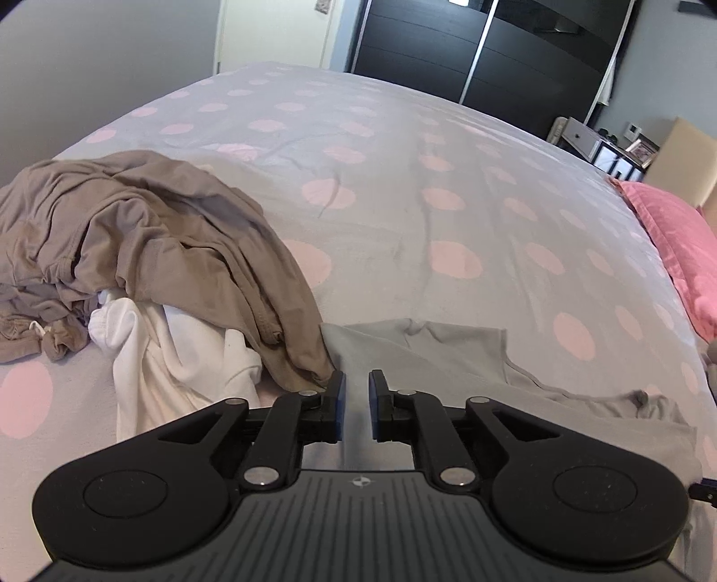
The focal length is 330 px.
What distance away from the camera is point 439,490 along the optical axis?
2.16 inches

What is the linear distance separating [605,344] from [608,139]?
184.7 cm

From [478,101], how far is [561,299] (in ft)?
6.872

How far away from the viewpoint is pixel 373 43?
175.5 centimetres

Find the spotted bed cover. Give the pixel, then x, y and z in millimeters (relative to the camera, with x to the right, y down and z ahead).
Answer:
[403,188], at (62, -165, 480)

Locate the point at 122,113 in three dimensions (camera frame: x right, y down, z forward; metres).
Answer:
(-1.286, -0.997, 1.239)

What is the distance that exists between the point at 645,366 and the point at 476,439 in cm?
47.4

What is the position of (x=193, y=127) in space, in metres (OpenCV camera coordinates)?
(-0.321, -0.327, 0.519)

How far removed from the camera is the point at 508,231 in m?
0.477

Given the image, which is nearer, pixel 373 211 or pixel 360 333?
pixel 360 333

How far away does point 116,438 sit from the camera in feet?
0.548

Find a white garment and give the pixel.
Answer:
(179, 354)

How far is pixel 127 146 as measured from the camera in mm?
438

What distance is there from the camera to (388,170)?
0.517 metres

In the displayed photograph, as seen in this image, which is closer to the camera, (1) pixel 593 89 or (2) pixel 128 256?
(2) pixel 128 256

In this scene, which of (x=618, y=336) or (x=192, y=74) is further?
(x=192, y=74)

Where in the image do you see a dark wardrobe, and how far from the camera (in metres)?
(448, 58), 1.738 metres

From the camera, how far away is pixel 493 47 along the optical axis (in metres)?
1.599

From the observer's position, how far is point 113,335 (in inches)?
6.17

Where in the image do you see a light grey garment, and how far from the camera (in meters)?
(425,358), 0.252 meters

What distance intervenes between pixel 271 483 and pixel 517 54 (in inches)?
97.82
